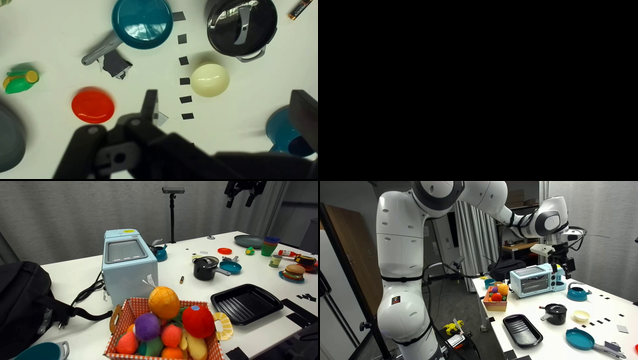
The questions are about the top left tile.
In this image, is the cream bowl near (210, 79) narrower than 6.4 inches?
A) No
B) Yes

B

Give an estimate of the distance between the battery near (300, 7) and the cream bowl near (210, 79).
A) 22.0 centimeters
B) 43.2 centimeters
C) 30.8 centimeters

A

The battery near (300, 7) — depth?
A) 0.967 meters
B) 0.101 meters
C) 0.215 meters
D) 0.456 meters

D

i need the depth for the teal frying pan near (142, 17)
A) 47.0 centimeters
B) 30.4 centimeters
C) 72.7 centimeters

A

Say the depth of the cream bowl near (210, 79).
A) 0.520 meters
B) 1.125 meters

A

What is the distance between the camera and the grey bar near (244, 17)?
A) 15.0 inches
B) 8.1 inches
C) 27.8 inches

A

